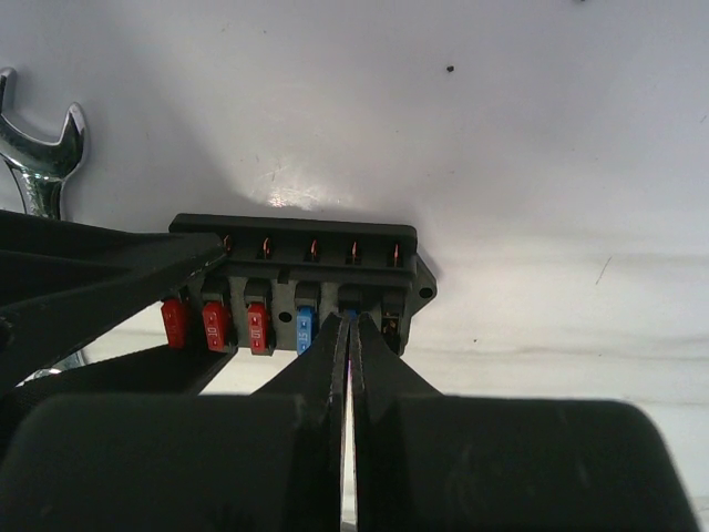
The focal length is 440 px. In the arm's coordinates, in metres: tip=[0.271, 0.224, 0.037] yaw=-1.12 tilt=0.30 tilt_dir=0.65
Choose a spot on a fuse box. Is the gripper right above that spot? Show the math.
Fuse box: at (293, 238)
Going straight down, the gripper lands at: (343, 307)
Error right in the image ≈ -0.020 m
Error up in the image ≈ 0.018 m
Image right, in the arm's axes = (cos(yaw), sin(yaw)) = (cos(-1.12), sin(-1.12)) = (0.436, -0.900)
Image up, in the arm's axes = (-sin(yaw), cos(yaw)) = (0.900, 0.436)
Move = error right * image right + error up * image up = -0.020 * (0.436, -0.900) + 0.018 * (0.900, 0.436) = (0.007, 0.026) m
Goal = tip + move = (0.271, 0.224) + (0.007, 0.026) = (0.278, 0.250) m
Distance to move = sqrt(0.007^2 + 0.026^2) = 0.027 m
Lined up (within 0.02 m)? 0.027 >= 0.02, so no
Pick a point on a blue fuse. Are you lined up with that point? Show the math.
Blue fuse: at (305, 327)
Going straight down, the gripper lands at: (343, 307)
Error right in the image ≈ -0.013 m
Error up in the image ≈ -0.005 m
Image right, in the arm's axes = (cos(yaw), sin(yaw)) = (cos(-1.12), sin(-1.12)) = (0.436, -0.900)
Image up, in the arm's axes = (-sin(yaw), cos(yaw)) = (0.900, 0.436)
Move = error right * image right + error up * image up = -0.013 * (0.436, -0.900) + (-0.005) * (0.900, 0.436) = (-0.010, 0.010) m
Goal = tip + move = (0.271, 0.224) + (-0.010, 0.010) = (0.261, 0.234) m
Distance to move = sqrt((-0.010)^2 + 0.010^2) = 0.014 m
Lined up (within 0.02 m)? 0.014 < 0.02, so yes
